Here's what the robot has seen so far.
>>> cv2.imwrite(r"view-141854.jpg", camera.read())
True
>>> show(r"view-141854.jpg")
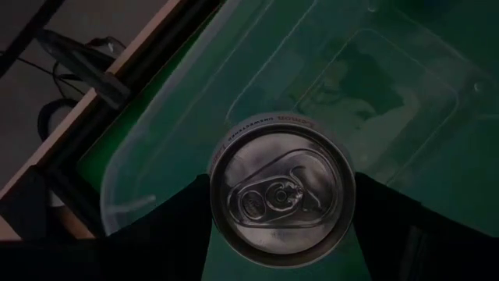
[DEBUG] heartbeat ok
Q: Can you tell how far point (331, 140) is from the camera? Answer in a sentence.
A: I'd say 3.7in.
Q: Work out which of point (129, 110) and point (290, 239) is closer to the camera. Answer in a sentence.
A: Point (290, 239) is nearer the lens.
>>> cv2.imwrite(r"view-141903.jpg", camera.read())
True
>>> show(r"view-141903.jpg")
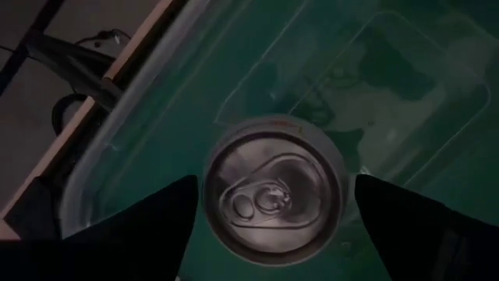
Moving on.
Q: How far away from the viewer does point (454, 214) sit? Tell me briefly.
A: Looks like 2.7in.
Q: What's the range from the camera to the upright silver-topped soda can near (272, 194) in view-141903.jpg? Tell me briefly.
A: Approximately 3.9in.
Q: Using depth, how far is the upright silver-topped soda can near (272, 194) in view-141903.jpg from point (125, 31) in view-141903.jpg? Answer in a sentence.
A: My estimate is 52.1in.
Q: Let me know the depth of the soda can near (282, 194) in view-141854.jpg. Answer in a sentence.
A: I'd estimate 3.7in.
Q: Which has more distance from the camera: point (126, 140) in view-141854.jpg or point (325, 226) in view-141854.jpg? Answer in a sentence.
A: Point (126, 140) in view-141854.jpg is deeper.
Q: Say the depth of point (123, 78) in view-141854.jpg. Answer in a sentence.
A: It's roughly 9.9in from the lens.
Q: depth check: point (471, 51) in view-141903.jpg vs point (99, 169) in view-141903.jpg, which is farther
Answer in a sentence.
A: It would be point (99, 169) in view-141903.jpg.
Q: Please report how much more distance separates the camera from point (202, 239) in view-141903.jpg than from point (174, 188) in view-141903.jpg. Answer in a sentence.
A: Point (202, 239) in view-141903.jpg is 6.0in farther back.
